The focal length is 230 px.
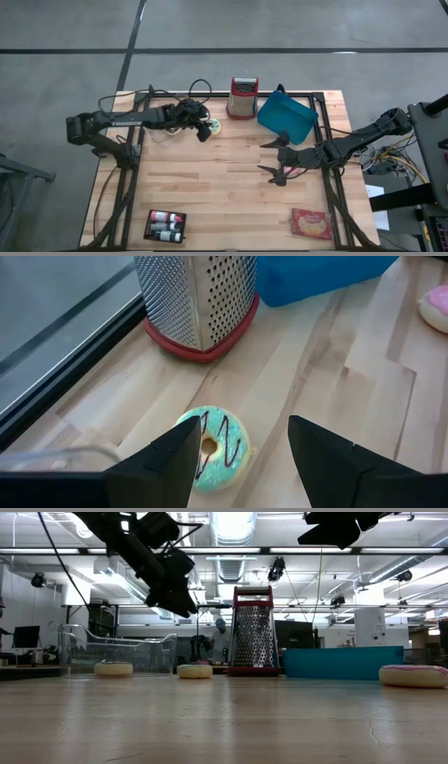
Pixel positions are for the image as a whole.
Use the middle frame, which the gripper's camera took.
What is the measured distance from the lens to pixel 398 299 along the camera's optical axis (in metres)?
0.358

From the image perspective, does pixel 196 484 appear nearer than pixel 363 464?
No

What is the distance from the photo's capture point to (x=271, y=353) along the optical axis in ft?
0.993

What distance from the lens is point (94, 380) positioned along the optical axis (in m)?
0.274

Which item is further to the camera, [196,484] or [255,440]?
[255,440]

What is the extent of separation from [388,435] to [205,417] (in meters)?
0.210

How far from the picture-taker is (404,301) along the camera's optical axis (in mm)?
357

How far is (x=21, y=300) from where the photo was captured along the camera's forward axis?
57.17 inches

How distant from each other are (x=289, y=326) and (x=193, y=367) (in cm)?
15.0

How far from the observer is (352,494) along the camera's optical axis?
0.061 meters

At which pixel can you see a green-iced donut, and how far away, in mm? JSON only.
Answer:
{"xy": [215, 446], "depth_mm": 221}

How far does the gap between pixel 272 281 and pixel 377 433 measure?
0.739 feet

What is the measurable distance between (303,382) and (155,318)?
0.193 metres

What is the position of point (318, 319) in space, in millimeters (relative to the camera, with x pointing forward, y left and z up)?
(333, -136, 96)

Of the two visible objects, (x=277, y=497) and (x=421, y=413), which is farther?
(x=421, y=413)

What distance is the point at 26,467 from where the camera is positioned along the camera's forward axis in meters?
0.227

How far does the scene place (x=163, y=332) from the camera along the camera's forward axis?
0.872ft

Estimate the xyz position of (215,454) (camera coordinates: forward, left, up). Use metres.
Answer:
(0.212, 0.010, -0.066)
